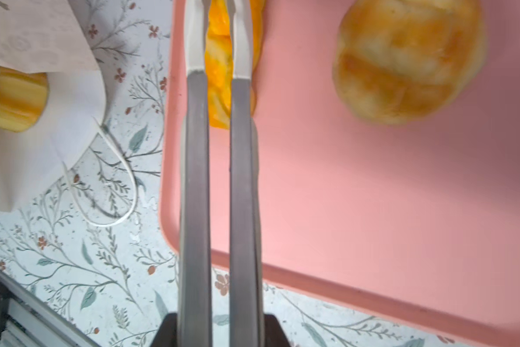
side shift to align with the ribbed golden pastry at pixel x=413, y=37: 10 centimetres right
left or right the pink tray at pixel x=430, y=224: right
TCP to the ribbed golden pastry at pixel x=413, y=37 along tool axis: 10 centimetres
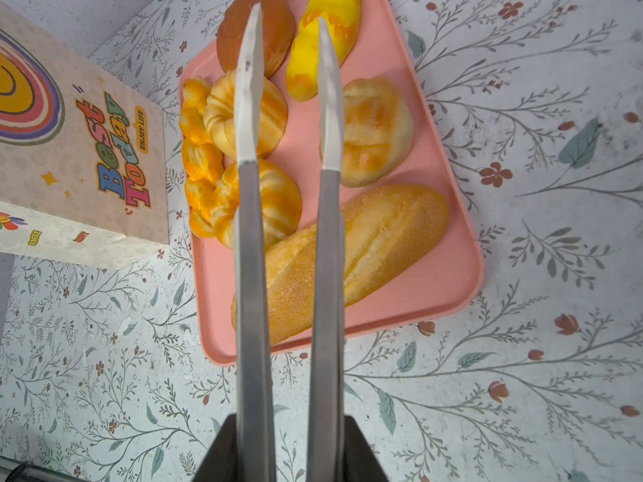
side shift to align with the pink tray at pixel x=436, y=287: 11 centimetres right
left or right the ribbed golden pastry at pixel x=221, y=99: left
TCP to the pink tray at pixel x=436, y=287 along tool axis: 13 centimetres
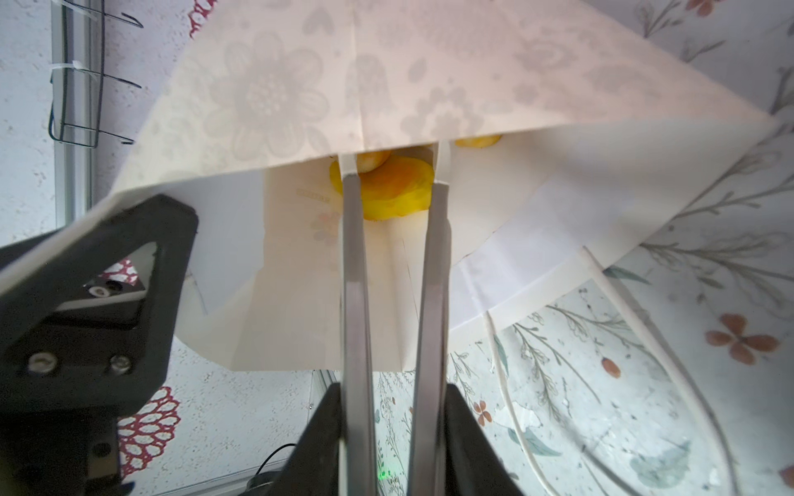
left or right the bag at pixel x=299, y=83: left
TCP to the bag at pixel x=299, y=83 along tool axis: 2 centimetres
